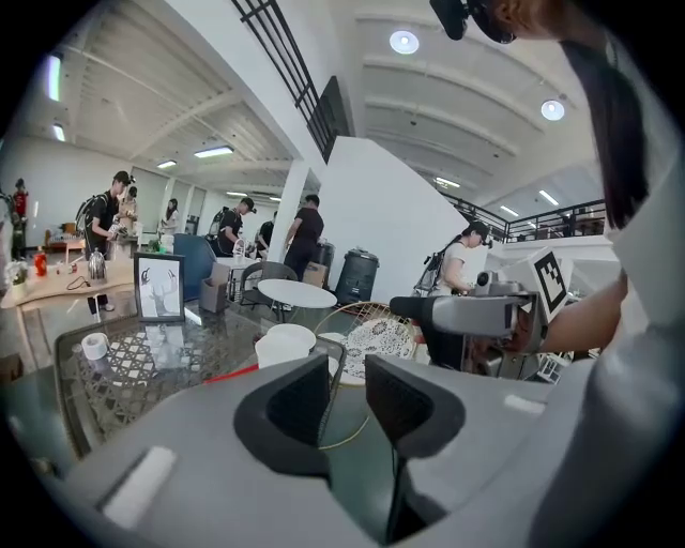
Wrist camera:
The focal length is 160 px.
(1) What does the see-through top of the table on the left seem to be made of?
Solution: Glass
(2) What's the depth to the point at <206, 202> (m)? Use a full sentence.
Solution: The point at <206, 202> sits 4.94 metres from the camera.
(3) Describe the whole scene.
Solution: This is a wide fisheye view of a large indoor space with white walls, a high ceiling and an upper level with dark railings. Several people, some wearing backpacks, stand around tables. A gripper with black jaws is in the foreground, and part of a person's arm and long dark hair shows on the right.
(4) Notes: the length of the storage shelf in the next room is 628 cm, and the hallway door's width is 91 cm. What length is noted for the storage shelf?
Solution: 628 cm
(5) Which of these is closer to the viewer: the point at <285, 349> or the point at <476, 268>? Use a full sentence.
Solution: Comparing how far the point at <285, 349> and the point at <476, 268> are from the camera, the nearer is the point at <285, 349>.
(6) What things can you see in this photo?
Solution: There are people, tables, chairs, a framed picture, a white roll, a lacy white round piece, a dark bin and a gripper with black jaws.
